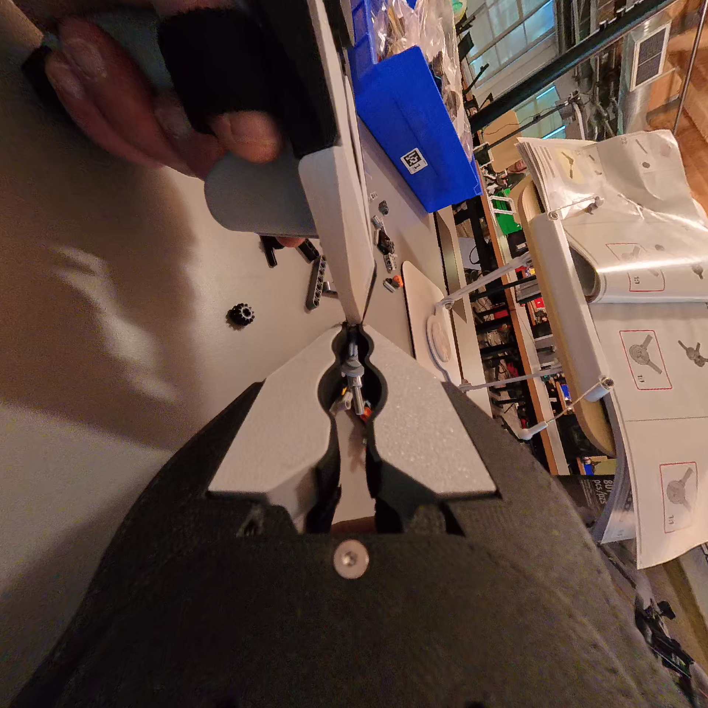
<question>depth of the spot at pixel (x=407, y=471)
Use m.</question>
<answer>0.068</answer>
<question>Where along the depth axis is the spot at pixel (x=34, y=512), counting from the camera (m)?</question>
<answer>0.098</answer>
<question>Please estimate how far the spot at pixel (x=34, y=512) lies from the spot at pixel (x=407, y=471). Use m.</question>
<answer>0.124</answer>
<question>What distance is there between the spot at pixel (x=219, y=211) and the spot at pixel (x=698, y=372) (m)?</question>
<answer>0.465</answer>
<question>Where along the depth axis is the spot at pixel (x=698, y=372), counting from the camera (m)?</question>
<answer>0.312</answer>
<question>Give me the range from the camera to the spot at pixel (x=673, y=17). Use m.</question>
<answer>3.605</answer>
